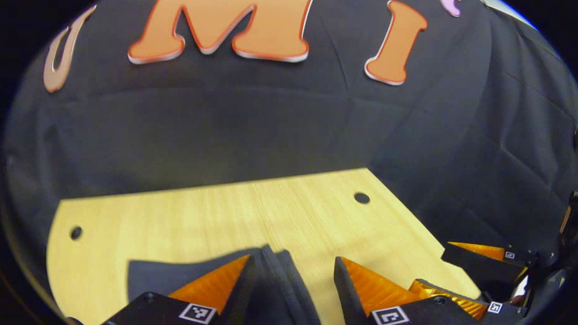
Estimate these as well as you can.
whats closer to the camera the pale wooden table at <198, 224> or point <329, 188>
pale wooden table at <198, 224>
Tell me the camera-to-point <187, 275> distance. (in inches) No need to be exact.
11
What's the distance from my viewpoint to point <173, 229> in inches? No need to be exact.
15
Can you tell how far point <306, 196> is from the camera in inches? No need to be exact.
24
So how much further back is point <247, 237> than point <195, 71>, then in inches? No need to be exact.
6
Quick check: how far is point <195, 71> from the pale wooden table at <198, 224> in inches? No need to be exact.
14
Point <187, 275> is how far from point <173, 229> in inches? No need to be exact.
5
